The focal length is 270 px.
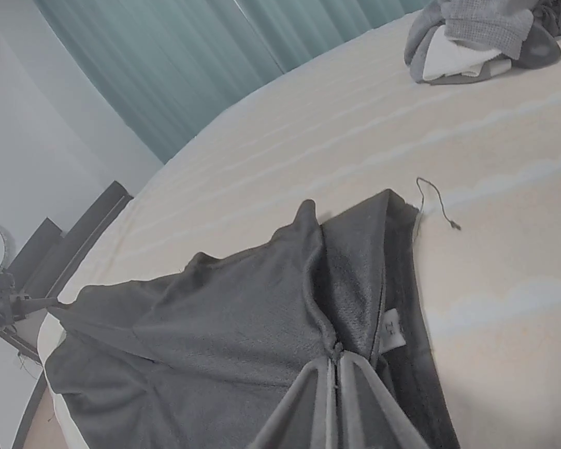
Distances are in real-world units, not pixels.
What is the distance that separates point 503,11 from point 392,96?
16.6 centimetres

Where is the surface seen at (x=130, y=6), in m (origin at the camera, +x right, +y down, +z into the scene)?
(-1.154, -1.533, 1.512)

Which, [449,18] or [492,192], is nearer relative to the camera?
[492,192]

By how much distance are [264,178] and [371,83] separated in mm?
239

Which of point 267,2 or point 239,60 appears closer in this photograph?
point 267,2

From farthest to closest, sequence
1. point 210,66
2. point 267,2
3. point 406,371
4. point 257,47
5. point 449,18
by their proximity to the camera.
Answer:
point 210,66
point 257,47
point 267,2
point 449,18
point 406,371

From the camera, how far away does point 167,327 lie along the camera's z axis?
0.639 feet

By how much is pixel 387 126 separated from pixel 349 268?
0.19m

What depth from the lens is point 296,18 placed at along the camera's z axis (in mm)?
1291

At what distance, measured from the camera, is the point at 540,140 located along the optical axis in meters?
0.12

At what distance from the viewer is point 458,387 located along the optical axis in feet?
0.27

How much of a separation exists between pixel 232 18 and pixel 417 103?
1.68 metres

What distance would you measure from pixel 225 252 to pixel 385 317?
0.20 m

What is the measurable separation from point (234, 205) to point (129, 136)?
249.7cm

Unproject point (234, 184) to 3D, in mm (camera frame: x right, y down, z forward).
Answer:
(-70, -60, 410)

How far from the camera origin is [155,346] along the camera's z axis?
0.20 meters

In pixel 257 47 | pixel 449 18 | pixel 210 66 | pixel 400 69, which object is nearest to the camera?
pixel 449 18

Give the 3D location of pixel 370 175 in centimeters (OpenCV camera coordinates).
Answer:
(7.4, -4.1, 21.4)

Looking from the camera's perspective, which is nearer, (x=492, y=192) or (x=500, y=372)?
(x=500, y=372)

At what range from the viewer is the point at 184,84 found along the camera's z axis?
1.89 m

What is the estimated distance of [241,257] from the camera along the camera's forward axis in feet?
0.74

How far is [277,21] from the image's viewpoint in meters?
1.34

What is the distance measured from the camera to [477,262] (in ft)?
0.36
